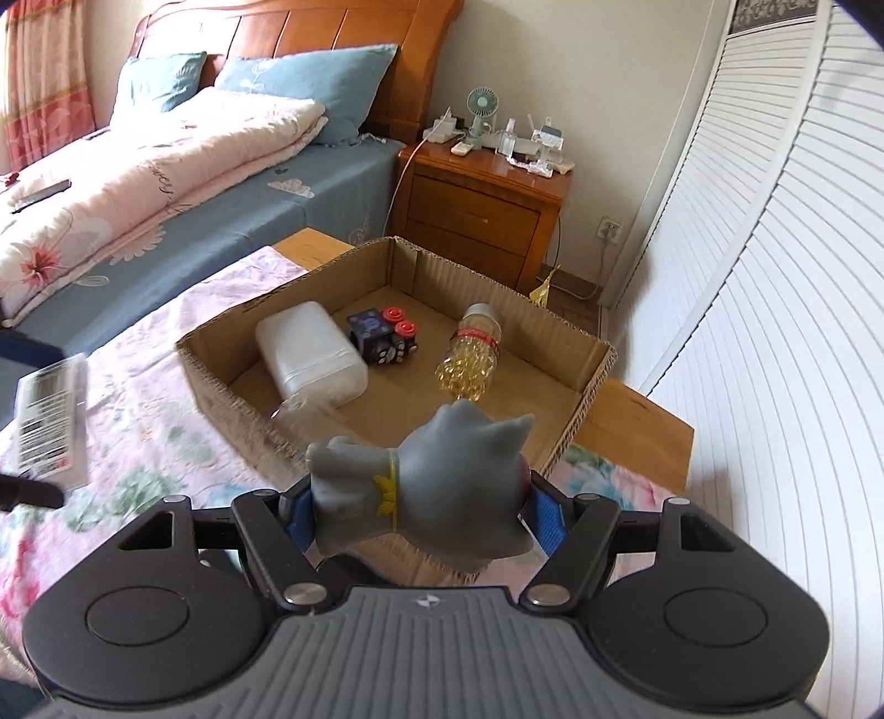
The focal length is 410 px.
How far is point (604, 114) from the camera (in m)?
1.050
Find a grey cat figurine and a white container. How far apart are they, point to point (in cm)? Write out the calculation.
Grey cat figurine: pixel (442, 487), depth ≈ 11.1 cm
White container: pixel (310, 348), depth ≈ 29.4 cm
Difference in the image plane ≈ 10.4 cm
Depth difference = 29.4 − 11.1 = 18.3 cm
Straight-line distance = √(difference in the image plane² + depth difference²) = √(10.4² + 18.3²) = 21.0 cm
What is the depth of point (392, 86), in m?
1.055
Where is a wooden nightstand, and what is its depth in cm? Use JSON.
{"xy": [487, 204], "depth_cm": 103.9}
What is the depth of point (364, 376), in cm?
30.4
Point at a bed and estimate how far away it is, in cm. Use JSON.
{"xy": [165, 183], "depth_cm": 63.6}
